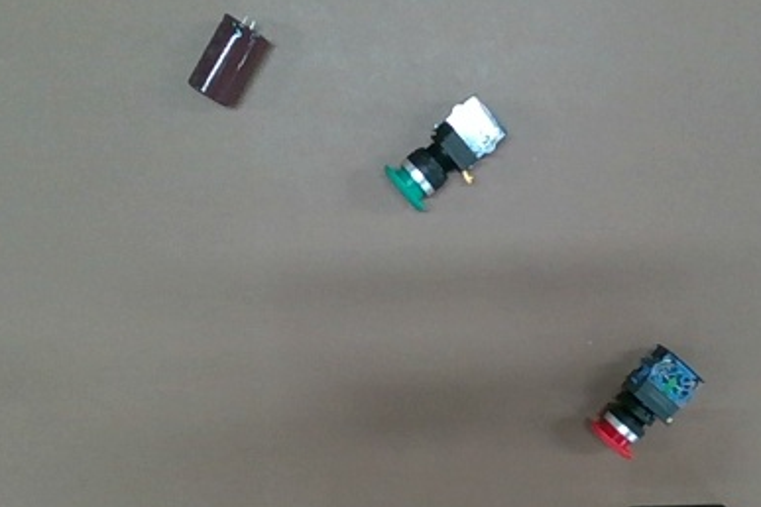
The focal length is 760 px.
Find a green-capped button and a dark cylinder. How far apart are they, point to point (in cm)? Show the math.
Green-capped button: pixel (447, 156), depth ≈ 49.0 cm
Dark cylinder: pixel (227, 57), depth ≈ 47.6 cm
Offset across the image ≈ 15.1 cm
Depth offset = 49.0 − 47.6 = 1.4 cm
Total distance = √(offset across the image² + depth offset²) = √(15.1² + 1.4²) = 15.2 cm
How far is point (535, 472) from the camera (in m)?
0.56
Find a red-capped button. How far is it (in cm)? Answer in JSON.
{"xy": [645, 399], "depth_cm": 52.3}
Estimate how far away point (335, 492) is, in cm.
56.4
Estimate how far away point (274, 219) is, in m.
0.52
